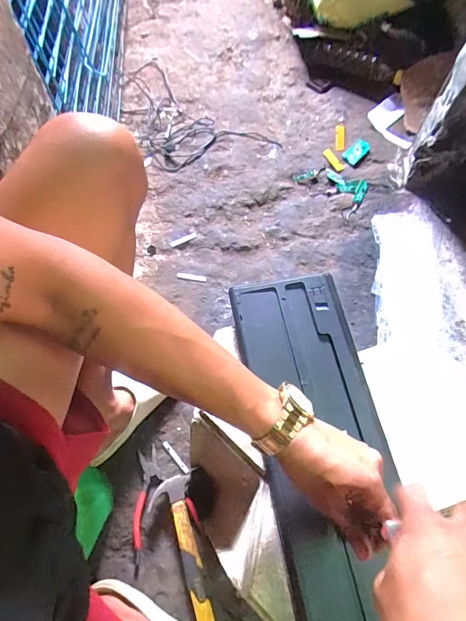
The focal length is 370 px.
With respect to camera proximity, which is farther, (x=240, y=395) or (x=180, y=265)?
(x=180, y=265)

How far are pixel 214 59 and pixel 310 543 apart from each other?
1078 millimetres

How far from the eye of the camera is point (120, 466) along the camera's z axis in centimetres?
64.8

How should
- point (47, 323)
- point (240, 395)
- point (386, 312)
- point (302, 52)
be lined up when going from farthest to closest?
point (302, 52)
point (386, 312)
point (240, 395)
point (47, 323)

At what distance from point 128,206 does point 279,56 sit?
0.879 m

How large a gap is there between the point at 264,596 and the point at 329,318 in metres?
0.320

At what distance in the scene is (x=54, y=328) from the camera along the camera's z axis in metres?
0.298

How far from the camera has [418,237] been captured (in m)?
0.862

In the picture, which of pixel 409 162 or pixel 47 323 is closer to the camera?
pixel 47 323

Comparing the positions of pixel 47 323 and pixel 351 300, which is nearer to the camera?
pixel 47 323

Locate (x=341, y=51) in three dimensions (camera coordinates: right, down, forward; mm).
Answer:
(281, -669, 967)

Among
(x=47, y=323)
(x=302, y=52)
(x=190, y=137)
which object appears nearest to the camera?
(x=47, y=323)

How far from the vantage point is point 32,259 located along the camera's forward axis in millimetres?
264

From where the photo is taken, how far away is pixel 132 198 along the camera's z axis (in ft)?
1.300

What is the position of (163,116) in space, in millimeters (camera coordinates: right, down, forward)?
(-165, -463, 894)

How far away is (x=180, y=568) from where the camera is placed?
58.7 cm

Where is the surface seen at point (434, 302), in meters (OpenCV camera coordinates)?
(0.433, -0.017, 0.803)

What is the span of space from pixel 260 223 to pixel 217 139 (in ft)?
0.770

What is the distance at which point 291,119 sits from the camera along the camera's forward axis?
0.944 m

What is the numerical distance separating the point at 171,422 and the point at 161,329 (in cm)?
41.3

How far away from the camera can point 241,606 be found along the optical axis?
57.7cm

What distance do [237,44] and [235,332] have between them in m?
0.890

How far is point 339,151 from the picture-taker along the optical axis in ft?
3.031
